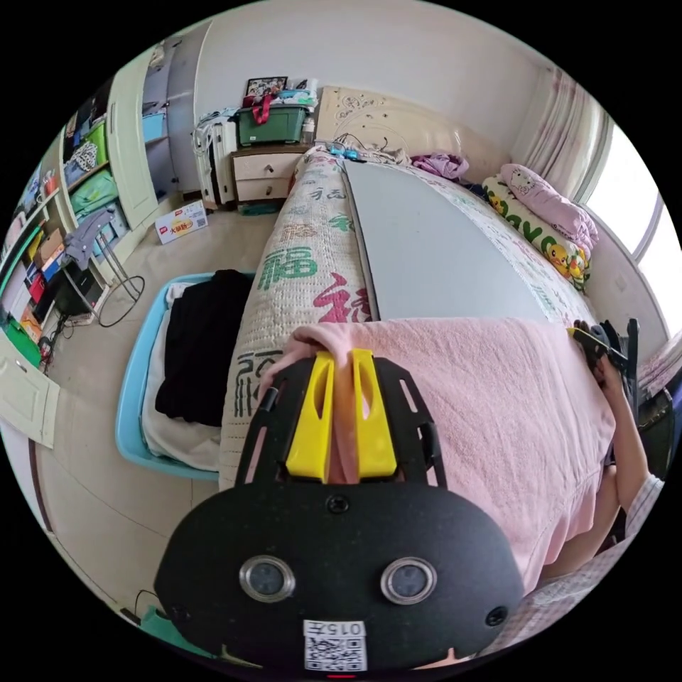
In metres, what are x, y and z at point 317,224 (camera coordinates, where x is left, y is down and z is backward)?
(0.066, -0.286, -0.414)

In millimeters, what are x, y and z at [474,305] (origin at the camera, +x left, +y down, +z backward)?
(-237, -76, -318)

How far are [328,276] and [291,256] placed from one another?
90 mm

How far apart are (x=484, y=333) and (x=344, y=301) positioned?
0.647ft

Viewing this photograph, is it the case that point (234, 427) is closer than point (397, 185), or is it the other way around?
point (234, 427)

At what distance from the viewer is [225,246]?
1114mm

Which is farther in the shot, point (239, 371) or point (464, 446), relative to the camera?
point (239, 371)

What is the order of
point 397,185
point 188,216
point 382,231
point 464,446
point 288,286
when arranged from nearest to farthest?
point 464,446
point 288,286
point 382,231
point 397,185
point 188,216

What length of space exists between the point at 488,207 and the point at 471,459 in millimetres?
1810

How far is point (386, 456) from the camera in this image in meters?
0.07

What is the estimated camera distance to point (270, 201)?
4.185ft

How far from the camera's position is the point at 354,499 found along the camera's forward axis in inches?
1.83

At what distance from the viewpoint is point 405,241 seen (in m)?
0.39

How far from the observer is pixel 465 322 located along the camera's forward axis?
22.5 centimetres

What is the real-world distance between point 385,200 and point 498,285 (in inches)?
16.99

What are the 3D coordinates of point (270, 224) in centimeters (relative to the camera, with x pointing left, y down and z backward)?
(57.0, -92.5, -128.4)

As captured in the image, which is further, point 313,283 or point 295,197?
point 295,197

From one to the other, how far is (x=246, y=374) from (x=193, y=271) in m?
1.22

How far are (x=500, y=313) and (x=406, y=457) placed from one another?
404 mm

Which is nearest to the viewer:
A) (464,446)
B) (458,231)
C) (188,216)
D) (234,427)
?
(464,446)

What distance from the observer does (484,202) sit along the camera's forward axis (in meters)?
1.14

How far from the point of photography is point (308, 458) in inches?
2.51

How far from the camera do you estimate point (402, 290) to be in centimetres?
30.0
